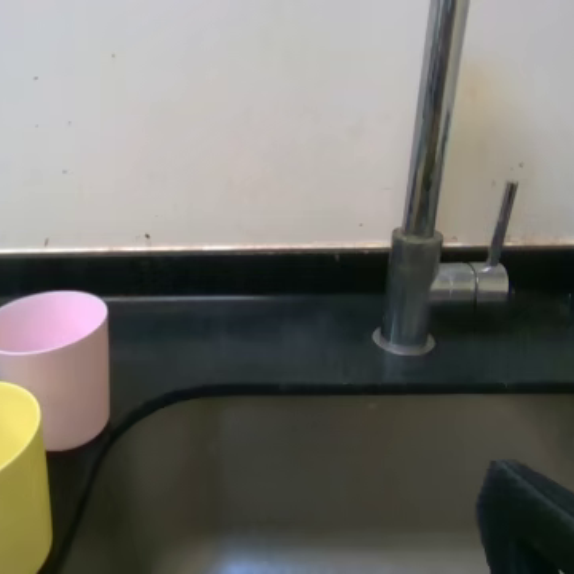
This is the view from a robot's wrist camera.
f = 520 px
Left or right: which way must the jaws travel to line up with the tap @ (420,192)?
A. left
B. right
B.
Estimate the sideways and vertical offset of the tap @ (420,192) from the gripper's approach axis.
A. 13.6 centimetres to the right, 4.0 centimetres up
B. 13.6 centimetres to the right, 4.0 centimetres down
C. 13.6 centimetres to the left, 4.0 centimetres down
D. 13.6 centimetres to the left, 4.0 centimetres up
B.
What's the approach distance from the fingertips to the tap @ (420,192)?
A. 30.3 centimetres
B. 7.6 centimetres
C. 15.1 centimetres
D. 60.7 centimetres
A.
